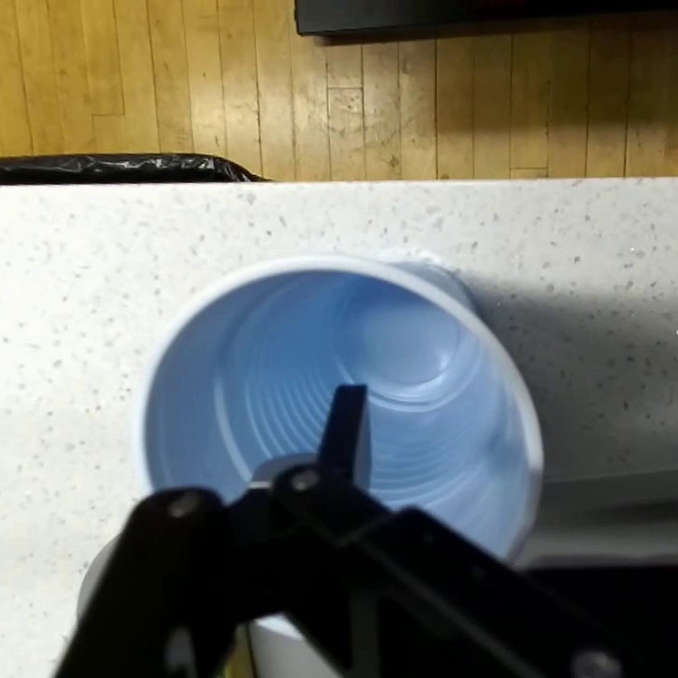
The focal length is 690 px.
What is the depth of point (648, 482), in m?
0.242
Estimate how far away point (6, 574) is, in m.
0.303
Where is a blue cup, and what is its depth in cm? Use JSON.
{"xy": [312, 323], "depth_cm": 24.4}
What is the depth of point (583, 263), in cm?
24.1
